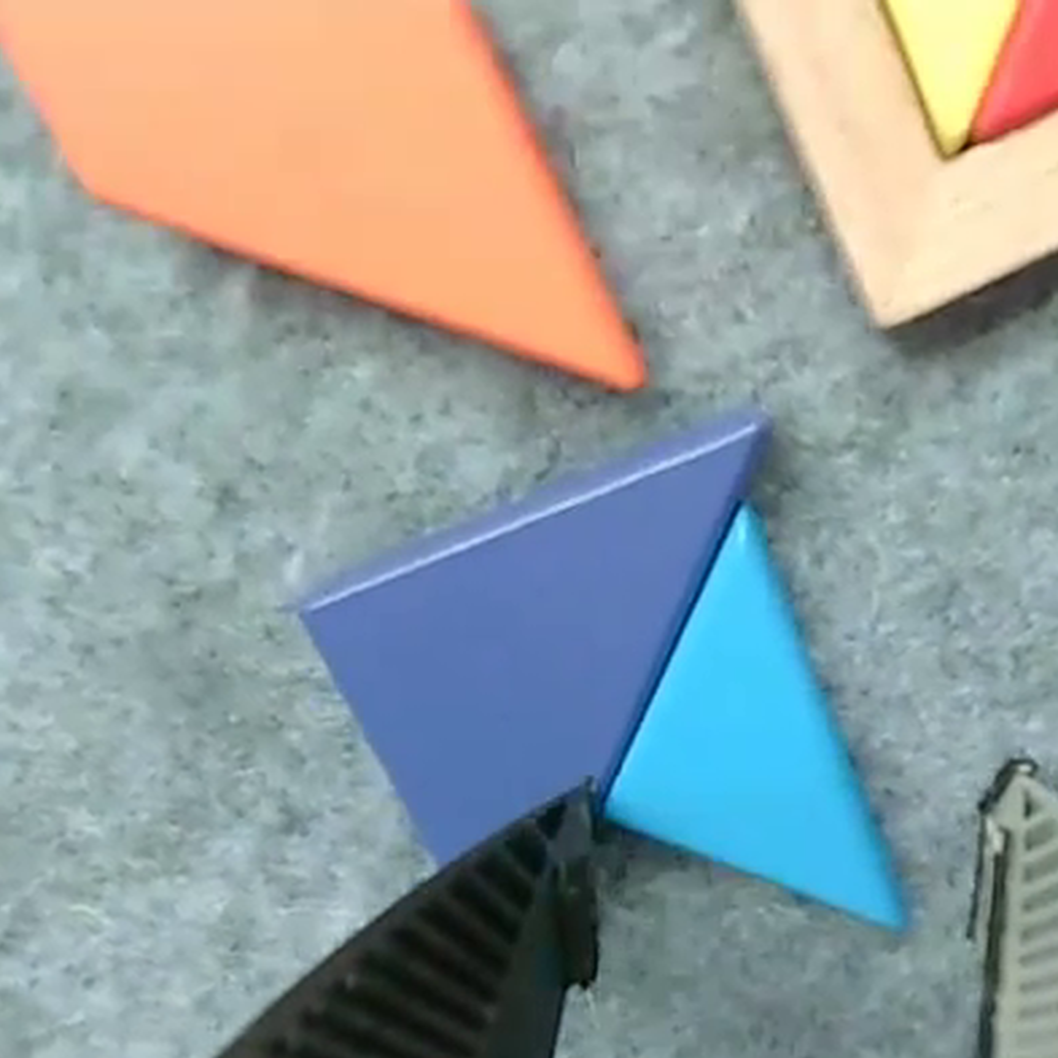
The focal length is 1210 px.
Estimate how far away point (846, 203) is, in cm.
10.0
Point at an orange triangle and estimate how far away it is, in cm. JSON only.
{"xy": [337, 141], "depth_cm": 9.9}
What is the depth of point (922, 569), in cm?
11.9
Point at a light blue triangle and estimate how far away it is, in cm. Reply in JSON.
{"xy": [733, 773], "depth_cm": 11.8}
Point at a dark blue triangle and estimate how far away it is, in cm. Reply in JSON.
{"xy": [494, 658], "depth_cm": 11.4}
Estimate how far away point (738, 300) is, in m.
0.111
